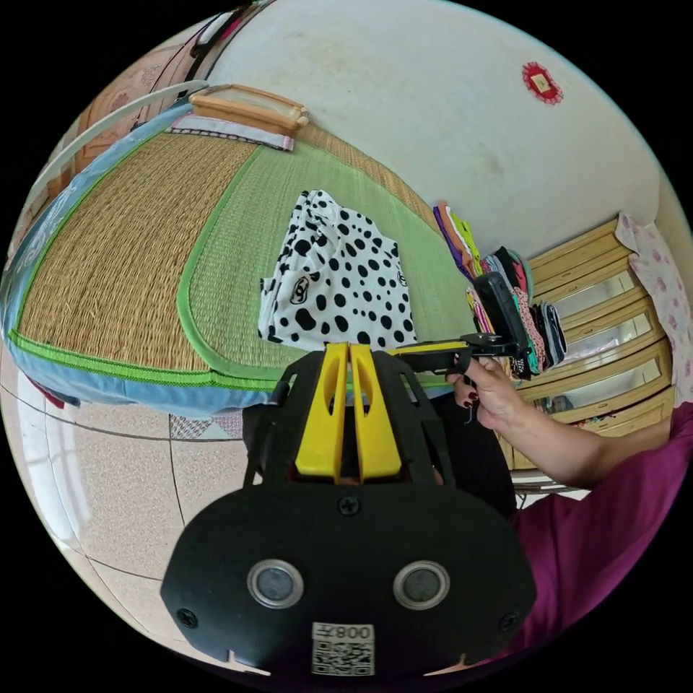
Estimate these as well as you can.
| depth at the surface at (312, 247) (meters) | 0.399 |
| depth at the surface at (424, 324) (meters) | 0.677 |
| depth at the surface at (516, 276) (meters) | 1.512 |
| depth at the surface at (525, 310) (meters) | 0.890 |
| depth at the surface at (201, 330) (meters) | 0.262 |
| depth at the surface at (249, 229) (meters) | 0.367 |
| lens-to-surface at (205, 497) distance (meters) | 0.689 |
